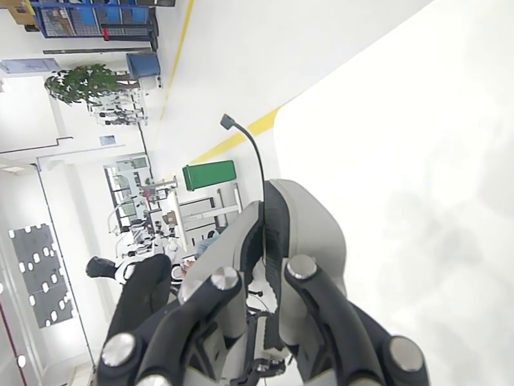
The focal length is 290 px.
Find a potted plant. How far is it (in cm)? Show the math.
Position in the image: (88, 82)
Edges: (49, 94), (126, 77)
Span in the image = sqrt((126 - 49)**2 + (94 - 77)**2) = 79 px
Actual span ~ 123.2 cm
Depth = focal length * actual span / span in the image = 290 * 123.2 / 79 = 452.3 cm
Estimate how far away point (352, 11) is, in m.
1.132
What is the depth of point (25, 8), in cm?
369.0
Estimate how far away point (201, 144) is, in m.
3.433
